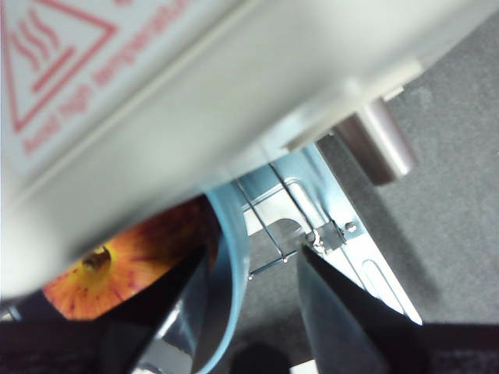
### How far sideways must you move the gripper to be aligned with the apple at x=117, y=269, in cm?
4.9 left

